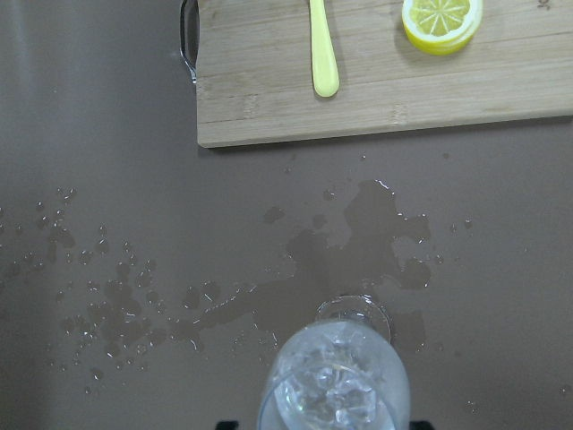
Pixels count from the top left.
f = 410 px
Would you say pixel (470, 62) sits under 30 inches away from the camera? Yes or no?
Yes.
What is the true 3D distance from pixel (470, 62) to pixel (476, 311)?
8.2 inches.
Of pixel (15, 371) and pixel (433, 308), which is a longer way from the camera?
Pixel (15, 371).
